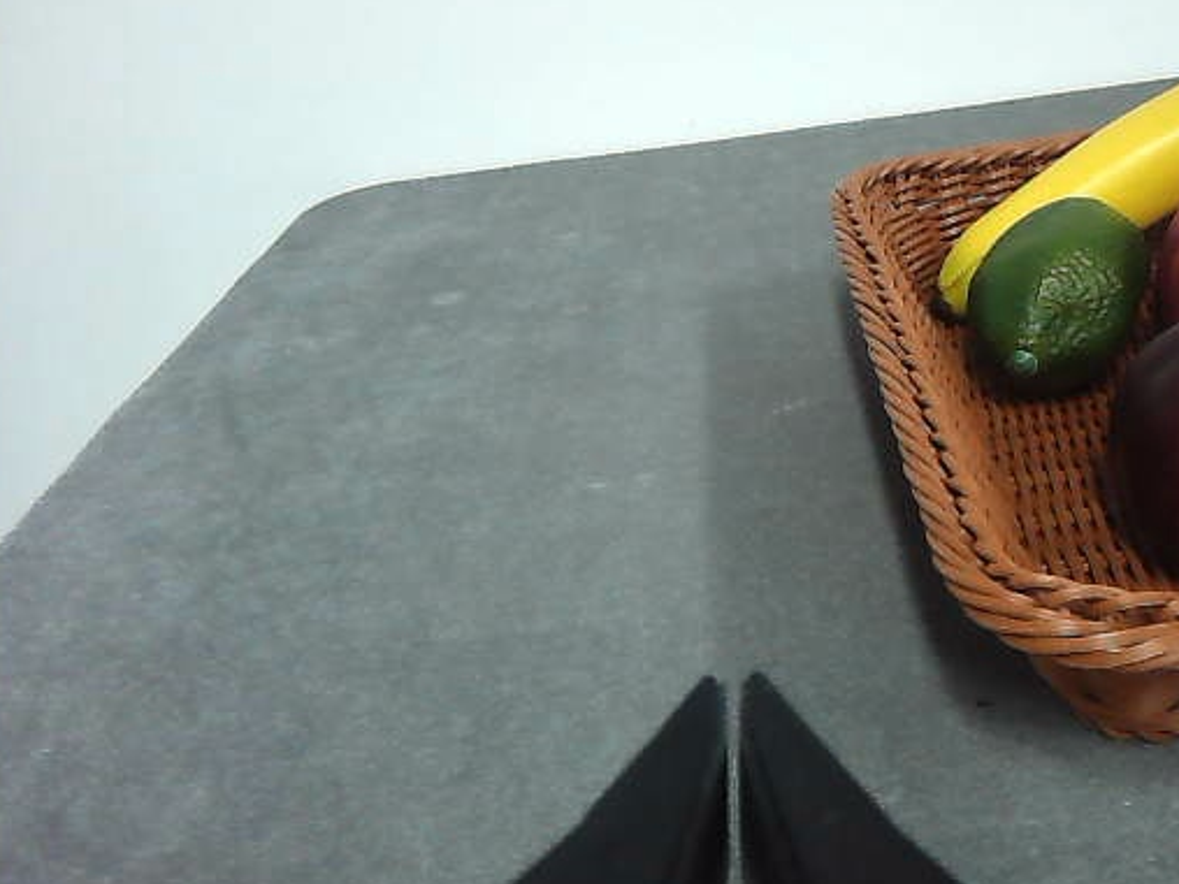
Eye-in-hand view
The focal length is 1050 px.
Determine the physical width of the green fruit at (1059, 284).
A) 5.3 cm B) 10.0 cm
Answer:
A)
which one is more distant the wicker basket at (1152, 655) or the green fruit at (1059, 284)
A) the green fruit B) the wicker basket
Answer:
A)
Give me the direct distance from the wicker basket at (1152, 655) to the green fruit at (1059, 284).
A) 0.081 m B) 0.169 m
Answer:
B)
